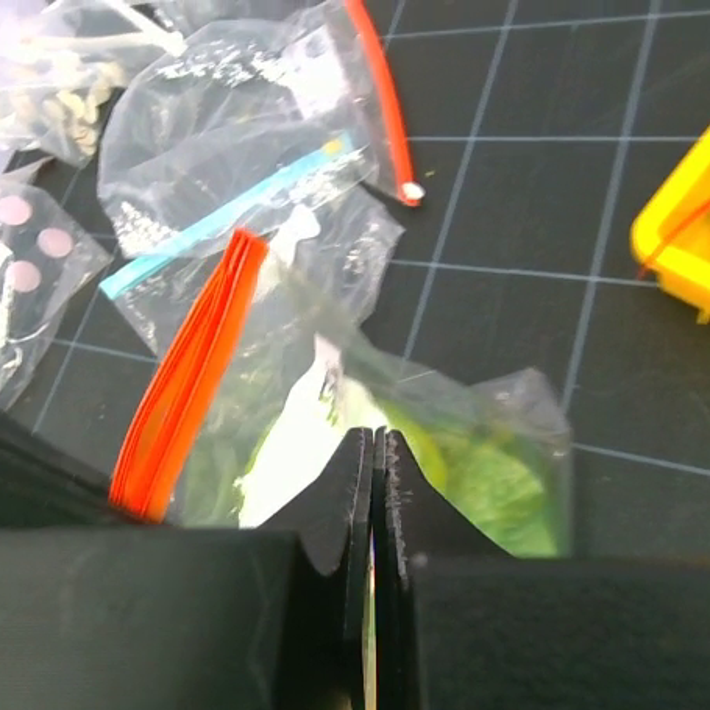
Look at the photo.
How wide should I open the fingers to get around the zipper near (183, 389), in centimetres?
1.6 cm
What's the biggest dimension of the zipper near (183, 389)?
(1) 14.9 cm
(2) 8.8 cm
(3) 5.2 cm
2
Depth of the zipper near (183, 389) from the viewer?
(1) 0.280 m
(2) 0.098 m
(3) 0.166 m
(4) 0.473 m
3
